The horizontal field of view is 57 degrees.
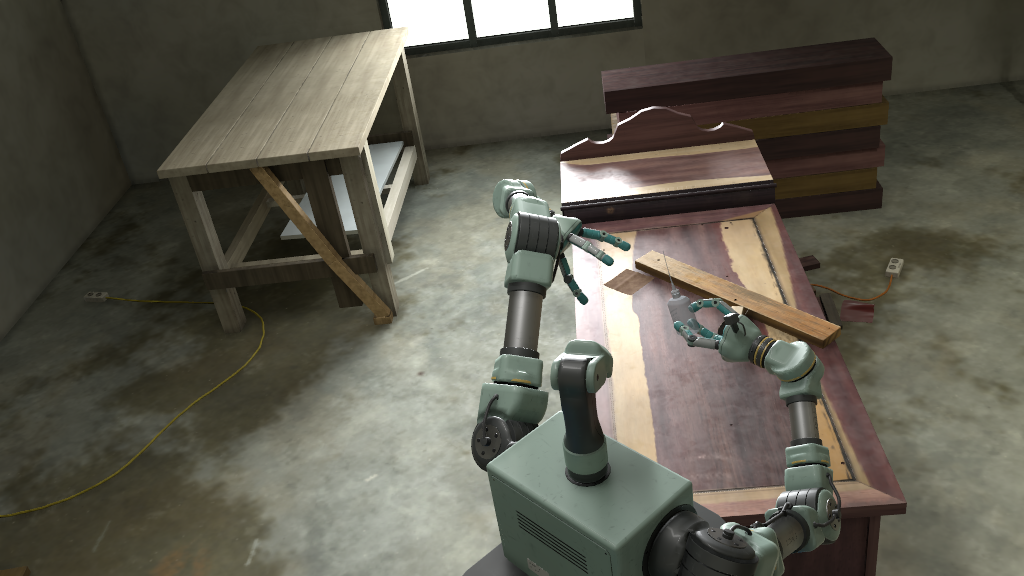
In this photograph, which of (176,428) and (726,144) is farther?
(176,428)

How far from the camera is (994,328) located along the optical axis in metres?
3.427

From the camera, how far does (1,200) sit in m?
4.459

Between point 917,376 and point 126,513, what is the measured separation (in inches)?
108.00

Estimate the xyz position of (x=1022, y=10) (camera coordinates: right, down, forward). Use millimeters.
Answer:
(2688, -1461, 5009)

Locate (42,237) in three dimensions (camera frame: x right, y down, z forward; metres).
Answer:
(-2.347, -0.252, 4.755)

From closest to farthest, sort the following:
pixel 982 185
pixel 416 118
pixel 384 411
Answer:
pixel 384 411, pixel 982 185, pixel 416 118

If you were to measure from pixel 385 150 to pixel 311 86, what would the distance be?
0.728 meters

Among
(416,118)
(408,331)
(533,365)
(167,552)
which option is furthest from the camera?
(416,118)

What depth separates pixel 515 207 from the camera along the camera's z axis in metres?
1.755

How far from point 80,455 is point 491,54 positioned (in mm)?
2948

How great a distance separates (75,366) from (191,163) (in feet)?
3.660

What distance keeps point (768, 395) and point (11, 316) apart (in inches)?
146.29

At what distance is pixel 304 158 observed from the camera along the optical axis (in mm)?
3598

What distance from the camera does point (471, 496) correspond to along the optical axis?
3.075 m

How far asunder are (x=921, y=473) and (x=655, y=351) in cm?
111.9

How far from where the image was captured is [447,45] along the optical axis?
17.266 ft

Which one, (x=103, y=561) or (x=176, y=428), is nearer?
(x=103, y=561)

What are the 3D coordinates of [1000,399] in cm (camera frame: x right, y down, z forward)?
(159.8, 36.5, 311.3)

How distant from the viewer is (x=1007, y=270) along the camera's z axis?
3718 mm

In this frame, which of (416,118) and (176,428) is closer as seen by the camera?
(176,428)

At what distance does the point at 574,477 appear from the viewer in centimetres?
141.0

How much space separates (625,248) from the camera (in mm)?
1986
